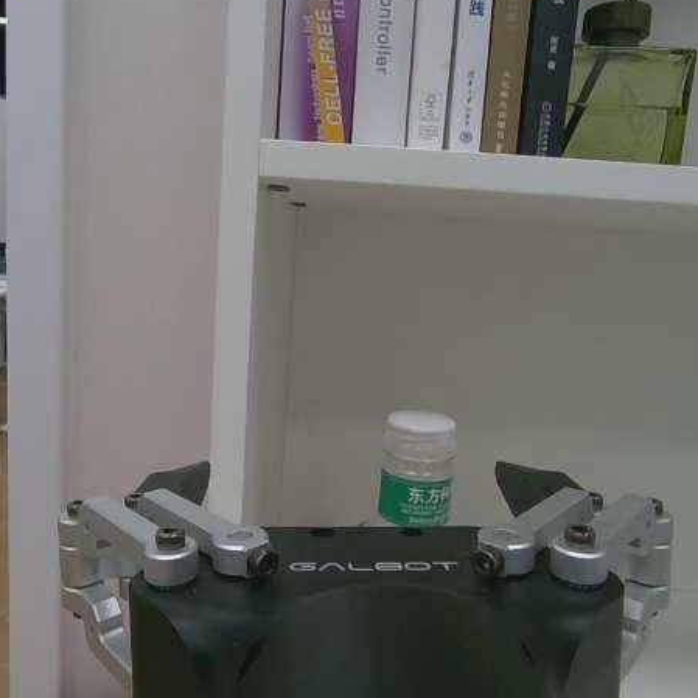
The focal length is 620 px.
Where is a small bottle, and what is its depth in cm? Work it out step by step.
Position in the image: (418, 450)
Opposite edges: (383, 466), (453, 472)
Size in the image = √((453 − 383)² + (472 − 466)²) = 70 px
Physical size ≈ 3.9 cm
Depth = focal length × physical size / size in the image = 620 × 3.9 / 70 = 34.5 cm
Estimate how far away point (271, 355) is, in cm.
40.7
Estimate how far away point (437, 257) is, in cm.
53.3
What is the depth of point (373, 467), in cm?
56.1
